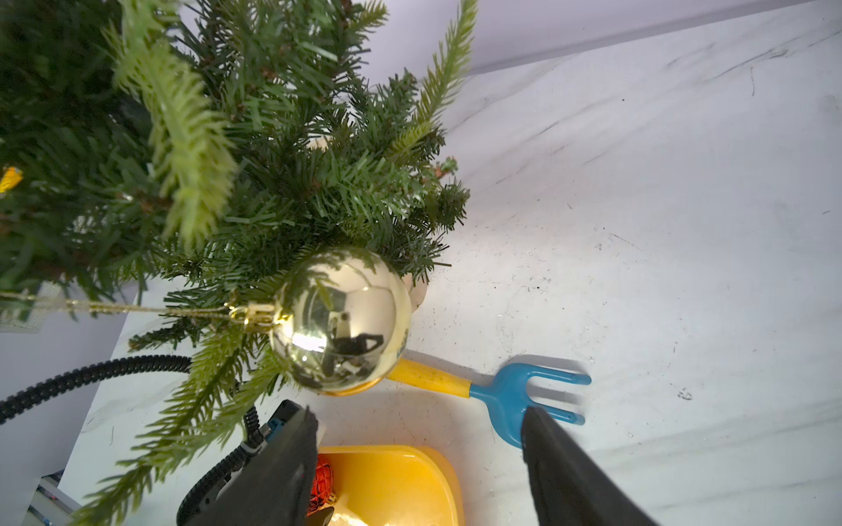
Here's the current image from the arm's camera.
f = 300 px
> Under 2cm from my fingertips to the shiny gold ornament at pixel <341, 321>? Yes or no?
no
